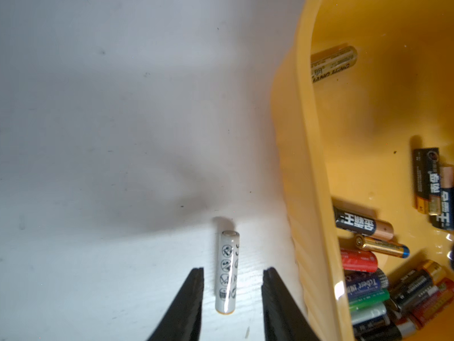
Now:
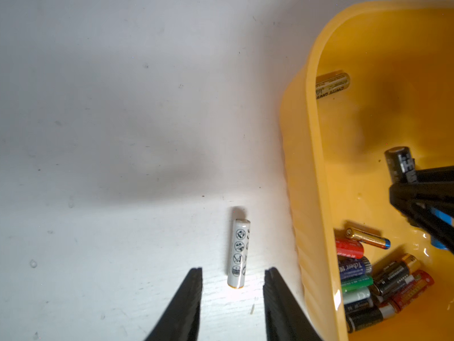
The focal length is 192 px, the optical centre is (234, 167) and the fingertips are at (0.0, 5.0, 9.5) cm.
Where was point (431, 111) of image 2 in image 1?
out of view
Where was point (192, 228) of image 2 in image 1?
[171, 244]
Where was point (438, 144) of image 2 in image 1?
out of view
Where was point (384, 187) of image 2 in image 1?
[400, 183]
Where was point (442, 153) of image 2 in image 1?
out of view
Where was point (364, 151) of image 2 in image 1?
[375, 141]
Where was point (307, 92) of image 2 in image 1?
[299, 77]
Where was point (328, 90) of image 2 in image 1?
[330, 69]
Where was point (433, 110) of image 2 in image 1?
out of view
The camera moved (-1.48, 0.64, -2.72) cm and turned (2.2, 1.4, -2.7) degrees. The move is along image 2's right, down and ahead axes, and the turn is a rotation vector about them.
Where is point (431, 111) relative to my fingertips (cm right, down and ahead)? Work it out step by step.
Match in image 1: out of view, so can't triangulate
Depth by eye ≈ 17.5 cm
Right of the camera ≈ 18.1 cm
Down from the camera ≈ -4.8 cm
Offset = (right, down, depth) - fingertips = (18.1, -4.8, 17.5) - (0.0, 5.0, 9.5) = (18.1, -9.8, 8.0) cm
Is that point where the fingertips would close? no
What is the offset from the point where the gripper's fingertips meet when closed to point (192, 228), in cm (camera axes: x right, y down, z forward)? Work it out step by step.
Match in image 1: (171, 244)
Lens distortion: small
With the camera's turn undone = (171, 244) rotated by (-2.2, -1.4, 2.7) degrees = (161, 250)
Shift in x = 161 - 192 = -31 px
Pixels from centre = 161 - 234 = -73 px
Depth = (focal length · move right - pixels from centre · move ahead) / shift = (192 · (-1.48) - (-73) · (-2.72)) / (-31) = (-284.16 - 198.56) / (-31) = -482.72 / (-31) = 15.6 cm
Right of the camera ≈ -3.4 cm
Down from the camera ≈ 4.6 cm
Offset = (right, down, depth) - fingertips = (-3.4, 4.6, 15.6) - (0.0, 5.0, 9.5) = (-3.4, -0.4, 6.1) cm
Is that point where the fingertips would close? no
